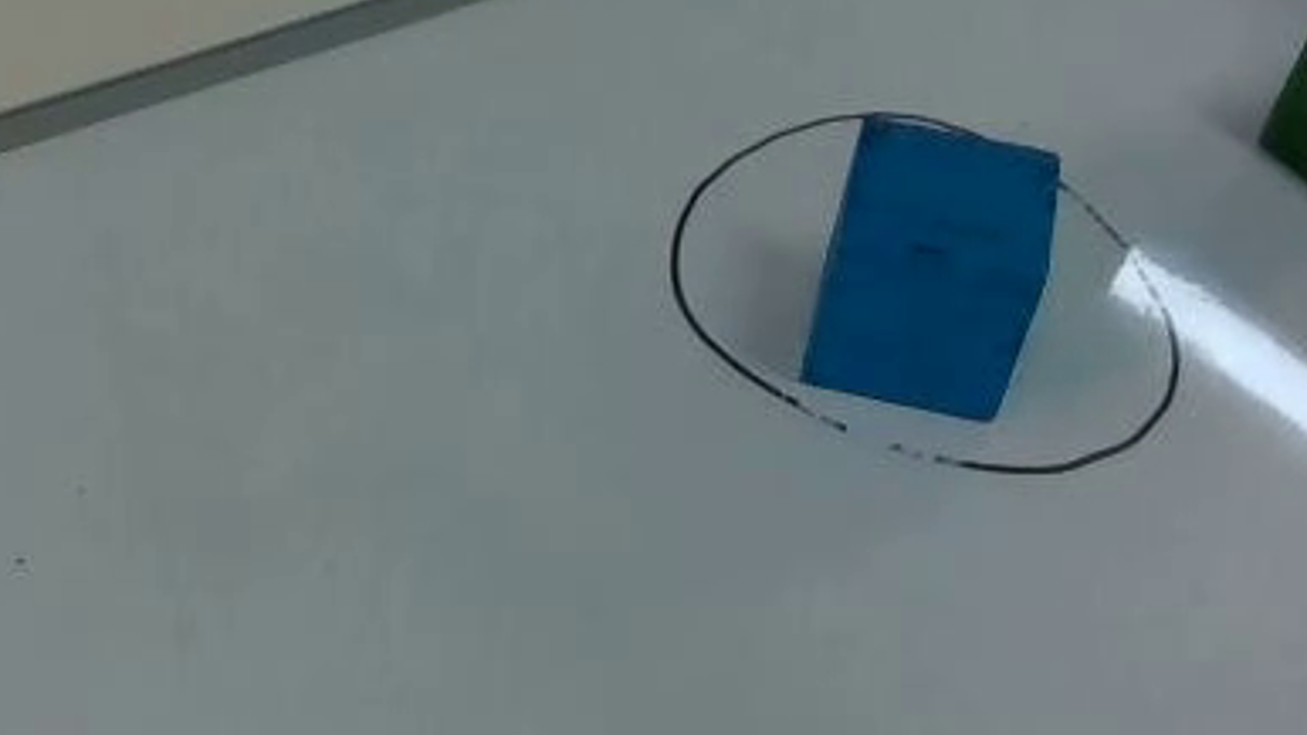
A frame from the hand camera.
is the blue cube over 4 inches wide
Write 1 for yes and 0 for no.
0
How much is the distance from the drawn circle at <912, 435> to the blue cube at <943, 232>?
2.1 inches
